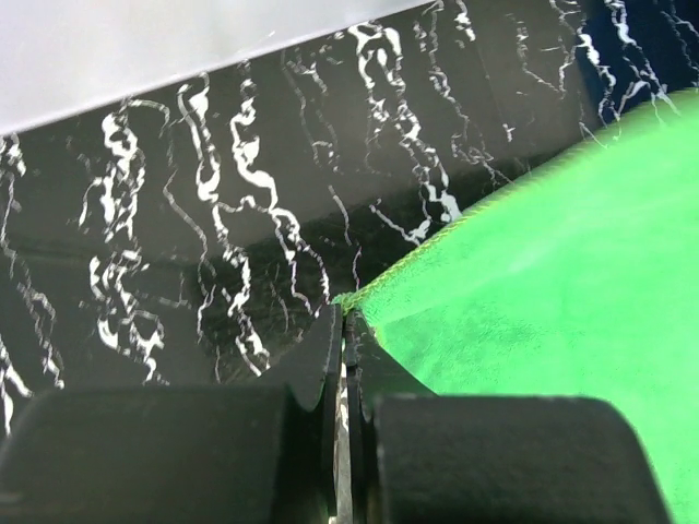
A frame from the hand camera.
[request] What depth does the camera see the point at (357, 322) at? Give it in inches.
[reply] 4.9
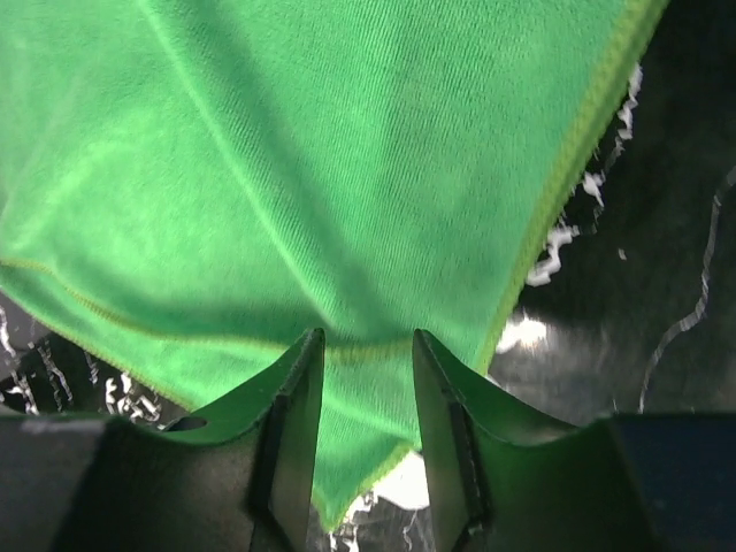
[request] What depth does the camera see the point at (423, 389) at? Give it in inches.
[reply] 4.3
